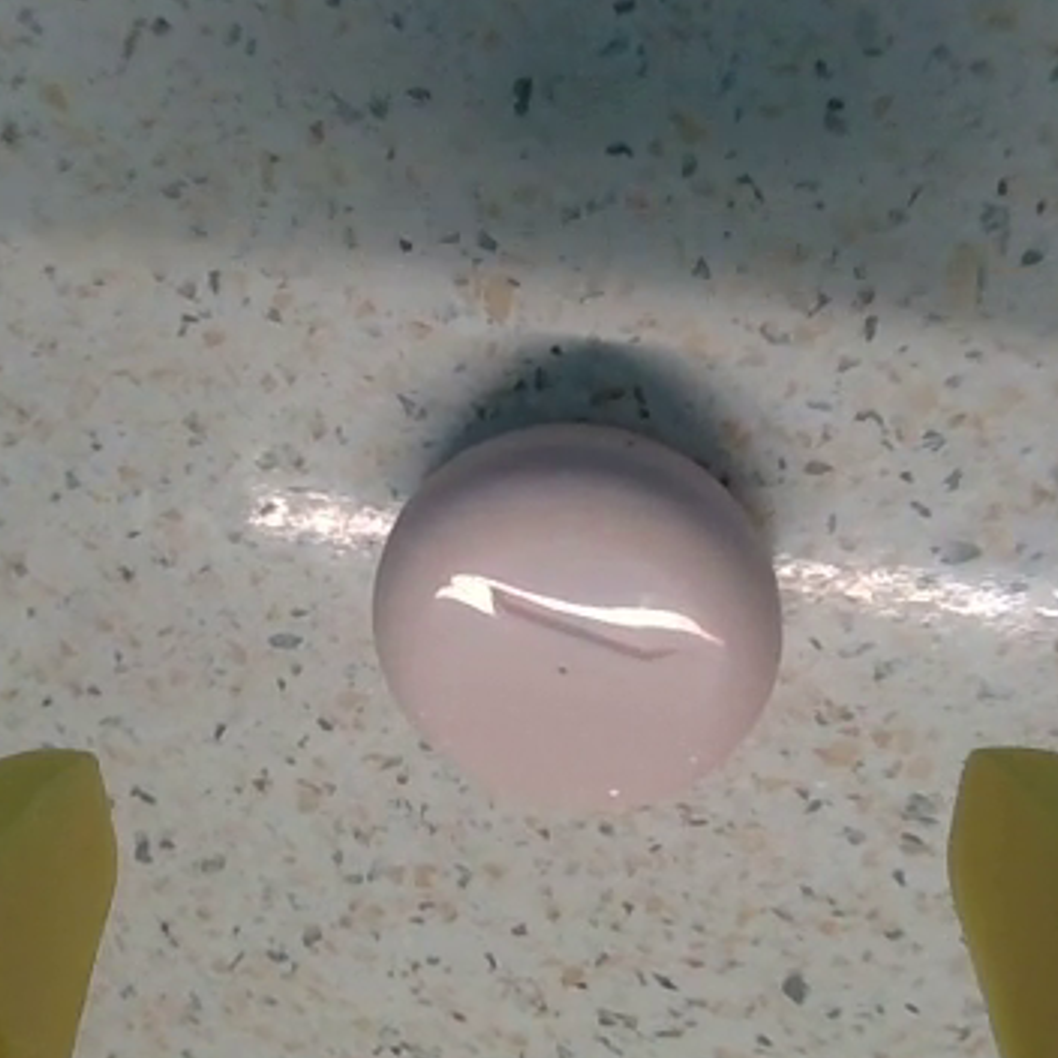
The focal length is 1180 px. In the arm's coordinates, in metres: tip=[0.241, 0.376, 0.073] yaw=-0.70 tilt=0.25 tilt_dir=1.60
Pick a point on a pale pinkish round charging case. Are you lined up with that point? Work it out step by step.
Pale pinkish round charging case: pixel (578, 605)
Where the gripper would land: (591, 576)
Offset right in the picture ≈ -0.002 m
Offset up in the picture ≈ -0.004 m
Picture right, in the arm's axes = (cos(yaw), sin(yaw)) = (cos(-0.70), sin(-0.70)) = (0.765, -0.644)
Picture up, in the arm's axes = (-sin(yaw), cos(yaw)) = (0.644, 0.765)
Move = offset right × picture right + offset up × picture up = -0.002 × (0.765, -0.644) + (-0.004) × (0.644, 0.765) = (-0.004, -0.002) m
Goal = tip + move = (0.241, 0.376) + (-0.004, -0.002) = (0.237, 0.374) m
Distance to move = √((-0.004)² + (-0.002)²) = 0.004 m
Lined up (within 0.02 m)? 0.004 < 0.02, so yes
